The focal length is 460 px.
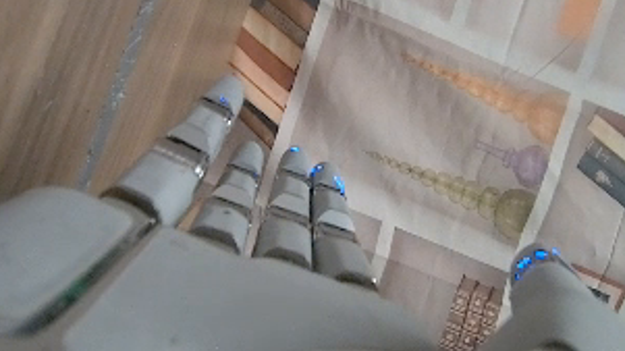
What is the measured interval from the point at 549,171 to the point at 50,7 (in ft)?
1.73

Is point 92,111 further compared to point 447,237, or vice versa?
point 447,237

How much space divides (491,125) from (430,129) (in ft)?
0.23

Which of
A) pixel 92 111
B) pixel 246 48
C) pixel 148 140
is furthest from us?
pixel 246 48

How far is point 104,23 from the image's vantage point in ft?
0.77

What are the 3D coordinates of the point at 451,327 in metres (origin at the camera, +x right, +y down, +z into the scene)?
(0.164, 0.163, 0.551)

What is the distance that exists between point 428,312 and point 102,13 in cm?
45.8

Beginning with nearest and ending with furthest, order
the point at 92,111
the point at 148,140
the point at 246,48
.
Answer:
1. the point at 92,111
2. the point at 148,140
3. the point at 246,48

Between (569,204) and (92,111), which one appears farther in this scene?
(569,204)

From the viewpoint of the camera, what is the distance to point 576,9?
52.6 centimetres

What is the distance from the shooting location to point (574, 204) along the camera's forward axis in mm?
544

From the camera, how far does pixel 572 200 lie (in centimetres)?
54.4

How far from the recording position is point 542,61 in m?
0.53

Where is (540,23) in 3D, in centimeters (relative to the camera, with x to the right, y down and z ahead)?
(26.9, -16.5, 52.8)

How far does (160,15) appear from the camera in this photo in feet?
0.97

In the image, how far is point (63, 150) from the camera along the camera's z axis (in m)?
0.24

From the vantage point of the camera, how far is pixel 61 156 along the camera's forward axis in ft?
0.79

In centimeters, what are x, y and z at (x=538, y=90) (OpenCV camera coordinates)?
(26.7, -9.3, 53.4)

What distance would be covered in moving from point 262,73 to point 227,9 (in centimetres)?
10.3

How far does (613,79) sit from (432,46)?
21.7 centimetres

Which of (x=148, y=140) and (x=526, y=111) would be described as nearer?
(x=148, y=140)

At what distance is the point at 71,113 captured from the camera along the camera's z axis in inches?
9.26

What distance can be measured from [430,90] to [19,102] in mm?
435
